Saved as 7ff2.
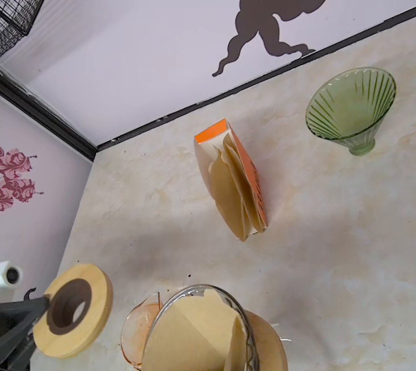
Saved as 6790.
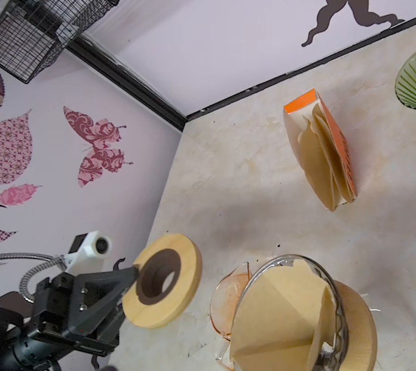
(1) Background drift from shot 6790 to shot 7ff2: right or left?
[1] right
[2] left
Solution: [2] left
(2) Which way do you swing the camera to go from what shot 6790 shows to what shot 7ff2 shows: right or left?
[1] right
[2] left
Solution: [1] right
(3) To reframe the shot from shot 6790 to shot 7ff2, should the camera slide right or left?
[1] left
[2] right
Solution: [2] right
